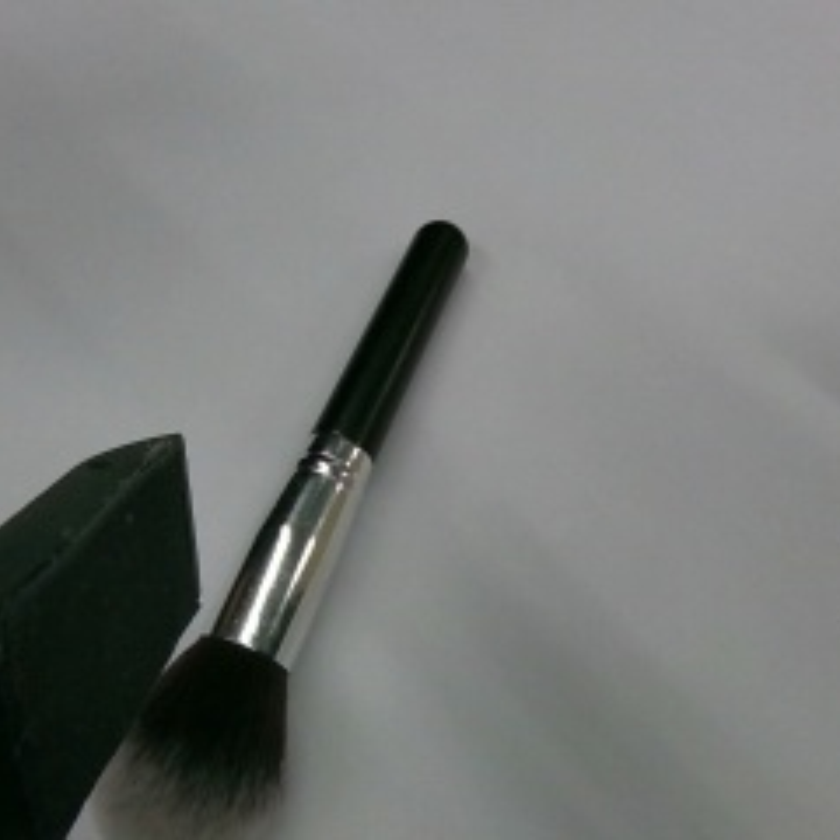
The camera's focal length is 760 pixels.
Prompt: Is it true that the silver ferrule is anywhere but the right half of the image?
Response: Yes.

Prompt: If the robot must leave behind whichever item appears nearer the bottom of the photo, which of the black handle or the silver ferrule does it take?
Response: The black handle.

